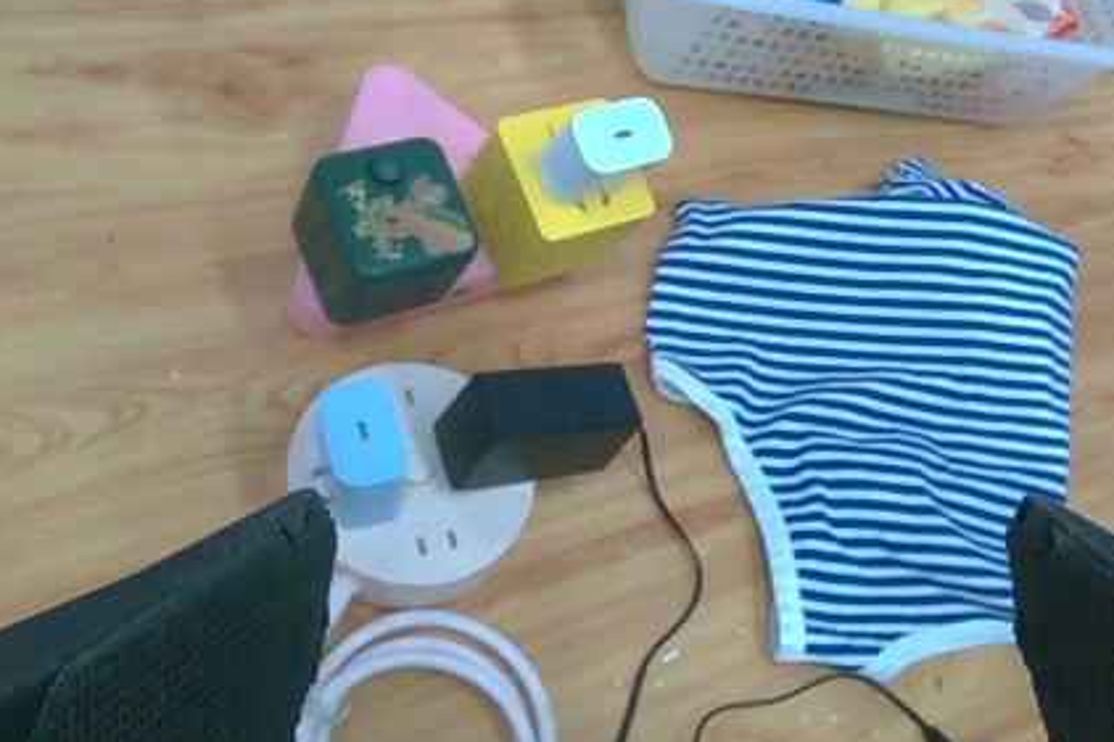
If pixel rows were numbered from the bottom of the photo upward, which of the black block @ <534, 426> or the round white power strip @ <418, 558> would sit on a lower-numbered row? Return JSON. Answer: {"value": "the round white power strip"}
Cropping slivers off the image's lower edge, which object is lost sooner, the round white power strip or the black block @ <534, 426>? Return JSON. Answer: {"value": "the round white power strip"}
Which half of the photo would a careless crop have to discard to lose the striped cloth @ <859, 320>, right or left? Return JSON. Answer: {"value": "right"}
